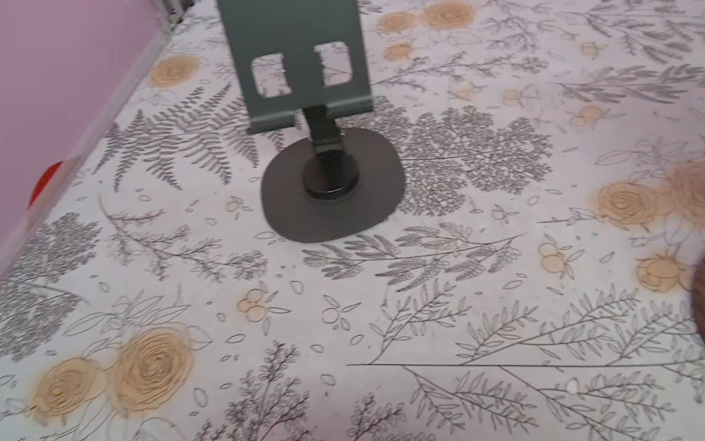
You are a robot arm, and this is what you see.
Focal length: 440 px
Judge whether pixel x=548, y=379 lies more than 8 inches away from the camera.
=> No.
Determine whether pixel x=64, y=317 or pixel x=440, y=398 is closer to the camera.
=> Pixel x=440, y=398.
If I drew a straight line from pixel x=569, y=128 to pixel x=64, y=317, how long would it be? (Unit: inches)
=> ~11.4 inches.
What distance is pixel x=217, y=214 from the camera at? (Unit: inches)
=> ~10.1 inches.
Depth reading at pixel x=60, y=126? (Unit: inches)
=> ~14.8 inches.
